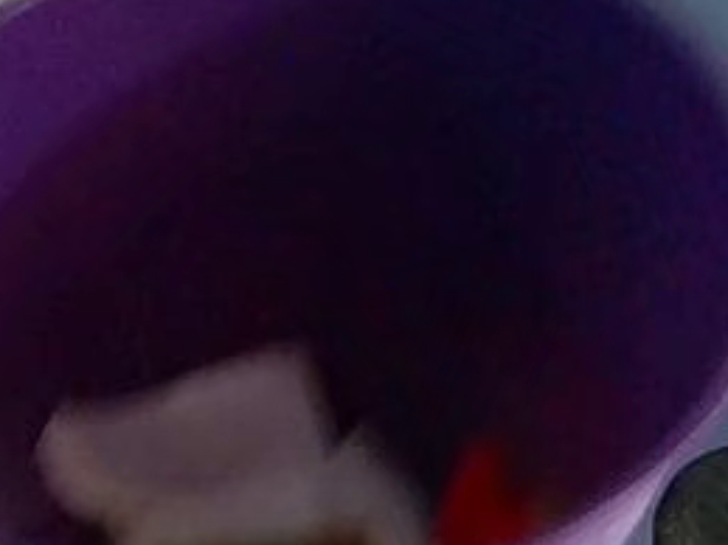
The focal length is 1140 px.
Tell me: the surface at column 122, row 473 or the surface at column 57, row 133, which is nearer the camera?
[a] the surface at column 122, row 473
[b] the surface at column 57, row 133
[b]
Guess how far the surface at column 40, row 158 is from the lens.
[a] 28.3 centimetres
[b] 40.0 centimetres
[b]
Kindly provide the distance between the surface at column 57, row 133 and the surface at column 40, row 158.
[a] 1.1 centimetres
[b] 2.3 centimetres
[a]
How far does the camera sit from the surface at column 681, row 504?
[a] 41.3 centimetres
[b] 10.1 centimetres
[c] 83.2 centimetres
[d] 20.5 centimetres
[b]
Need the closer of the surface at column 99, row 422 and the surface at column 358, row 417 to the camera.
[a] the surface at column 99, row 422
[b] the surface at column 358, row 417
[a]
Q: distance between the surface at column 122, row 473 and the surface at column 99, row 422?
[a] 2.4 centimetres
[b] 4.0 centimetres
[a]
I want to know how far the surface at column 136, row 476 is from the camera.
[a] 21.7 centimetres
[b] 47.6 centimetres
[b]
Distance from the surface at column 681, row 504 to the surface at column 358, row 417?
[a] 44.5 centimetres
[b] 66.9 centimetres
[a]
